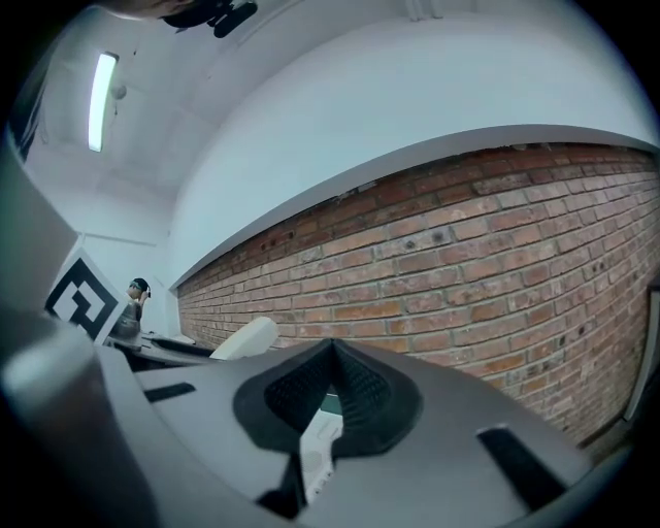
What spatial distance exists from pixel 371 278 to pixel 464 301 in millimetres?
287

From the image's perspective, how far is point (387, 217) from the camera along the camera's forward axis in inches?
19.15

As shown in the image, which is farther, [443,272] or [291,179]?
[291,179]

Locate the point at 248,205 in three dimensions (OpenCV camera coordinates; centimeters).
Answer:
(-37.8, -26.1, 63.2)

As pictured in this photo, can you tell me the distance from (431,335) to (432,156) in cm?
53.0

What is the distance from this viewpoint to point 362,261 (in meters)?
0.514

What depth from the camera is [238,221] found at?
66.0cm

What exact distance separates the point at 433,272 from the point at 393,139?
0.395 meters

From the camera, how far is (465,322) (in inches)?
13.66

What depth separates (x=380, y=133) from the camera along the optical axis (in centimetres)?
36.8

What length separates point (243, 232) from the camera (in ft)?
2.220

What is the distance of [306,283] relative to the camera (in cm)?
61.4

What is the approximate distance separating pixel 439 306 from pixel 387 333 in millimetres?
178

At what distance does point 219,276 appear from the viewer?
1008 millimetres

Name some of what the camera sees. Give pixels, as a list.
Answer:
- handset (248, 337)

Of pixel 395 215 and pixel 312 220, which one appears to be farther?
pixel 312 220

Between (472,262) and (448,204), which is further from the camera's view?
(448,204)

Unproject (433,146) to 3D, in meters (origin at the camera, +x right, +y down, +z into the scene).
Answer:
(0.281, -0.322, 0.326)
